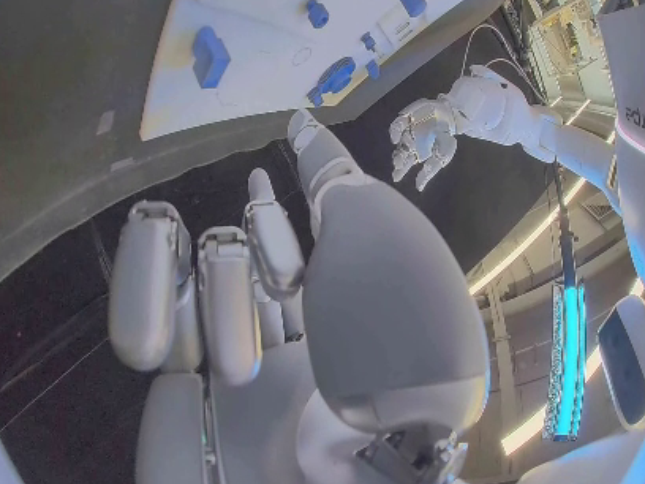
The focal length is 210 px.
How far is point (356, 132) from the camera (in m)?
1.011
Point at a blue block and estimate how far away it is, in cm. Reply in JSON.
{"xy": [209, 51], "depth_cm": 9.8}
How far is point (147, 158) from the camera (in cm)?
16.9
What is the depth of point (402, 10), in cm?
20.1
